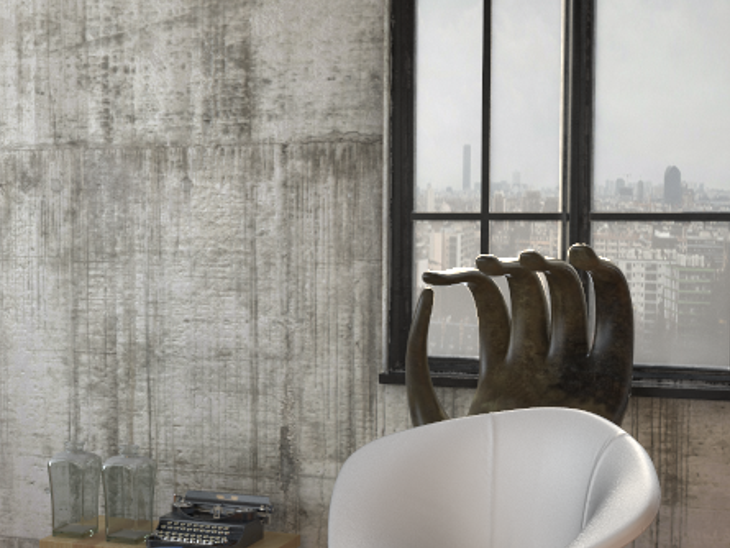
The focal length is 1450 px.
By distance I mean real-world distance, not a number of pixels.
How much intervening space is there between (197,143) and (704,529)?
2.38m

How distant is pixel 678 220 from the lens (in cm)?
533

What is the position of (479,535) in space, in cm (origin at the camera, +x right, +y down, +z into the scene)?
(33, 76, 428)

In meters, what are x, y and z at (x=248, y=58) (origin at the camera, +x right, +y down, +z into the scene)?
(-0.46, -0.84, 5.68)

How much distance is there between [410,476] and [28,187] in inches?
98.3

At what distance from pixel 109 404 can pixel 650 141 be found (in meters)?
2.37

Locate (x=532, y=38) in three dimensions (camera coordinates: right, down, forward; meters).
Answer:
(0.61, -0.86, 5.46)

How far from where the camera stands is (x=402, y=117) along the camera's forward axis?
5.58 metres

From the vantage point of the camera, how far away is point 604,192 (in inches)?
213

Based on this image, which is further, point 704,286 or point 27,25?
point 27,25

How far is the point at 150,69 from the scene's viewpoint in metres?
5.81

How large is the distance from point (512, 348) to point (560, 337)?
6.8 inches

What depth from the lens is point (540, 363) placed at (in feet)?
16.2

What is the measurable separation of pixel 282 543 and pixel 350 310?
92 centimetres

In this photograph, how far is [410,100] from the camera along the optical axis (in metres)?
5.59

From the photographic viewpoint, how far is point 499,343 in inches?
198

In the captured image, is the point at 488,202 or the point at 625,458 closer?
the point at 625,458

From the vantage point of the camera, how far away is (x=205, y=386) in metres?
5.80

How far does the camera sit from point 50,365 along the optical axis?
601 centimetres

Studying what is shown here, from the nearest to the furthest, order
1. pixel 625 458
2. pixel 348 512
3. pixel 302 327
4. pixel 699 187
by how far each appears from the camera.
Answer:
pixel 625 458 < pixel 348 512 < pixel 699 187 < pixel 302 327

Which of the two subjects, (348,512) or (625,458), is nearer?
(625,458)

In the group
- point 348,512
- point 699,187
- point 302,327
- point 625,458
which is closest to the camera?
point 625,458

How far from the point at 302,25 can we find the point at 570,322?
5.27 feet
